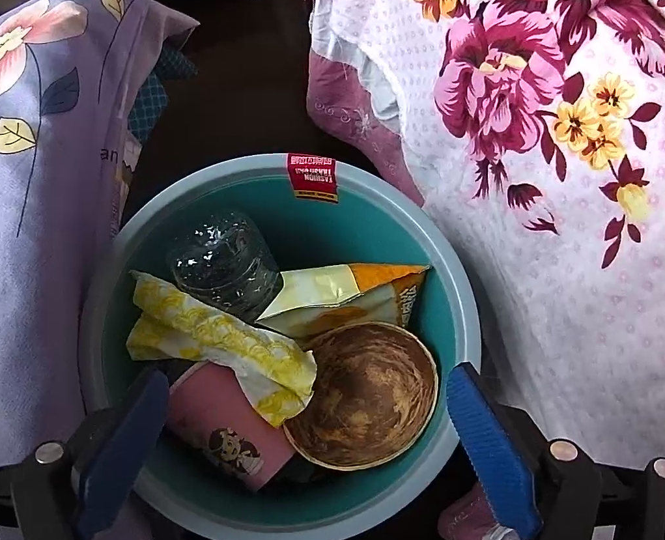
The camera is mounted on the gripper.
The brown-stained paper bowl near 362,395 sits 271 mm from the camera.
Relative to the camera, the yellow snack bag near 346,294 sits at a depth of 242 mm.
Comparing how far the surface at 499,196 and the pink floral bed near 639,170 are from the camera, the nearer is the pink floral bed near 639,170.
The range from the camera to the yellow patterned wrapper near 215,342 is 237 mm.
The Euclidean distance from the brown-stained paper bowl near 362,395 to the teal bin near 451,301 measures 95 mm.
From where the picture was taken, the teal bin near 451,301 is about 227 mm away.
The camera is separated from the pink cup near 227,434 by 227 mm.
